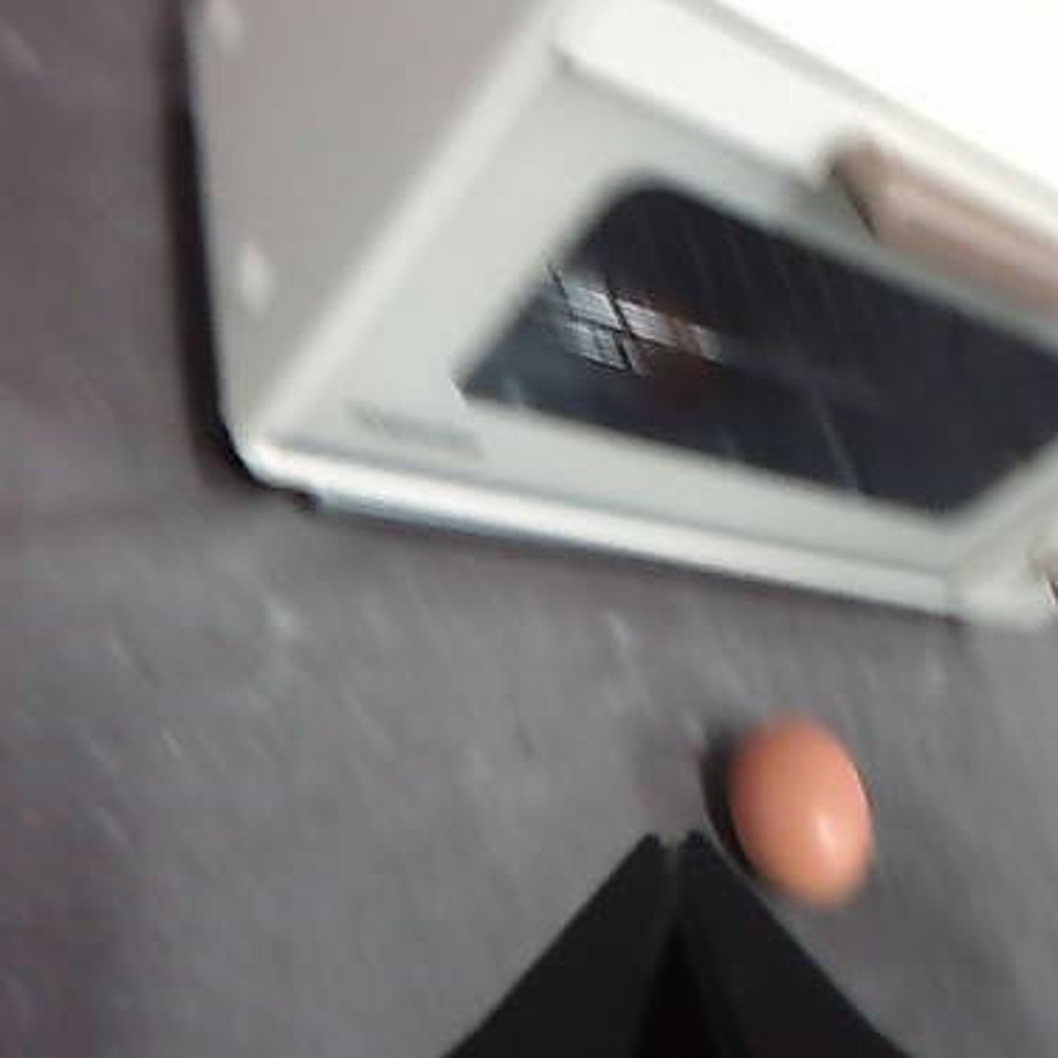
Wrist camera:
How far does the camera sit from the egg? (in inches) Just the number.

15.7

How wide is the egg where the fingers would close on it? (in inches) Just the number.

1.8

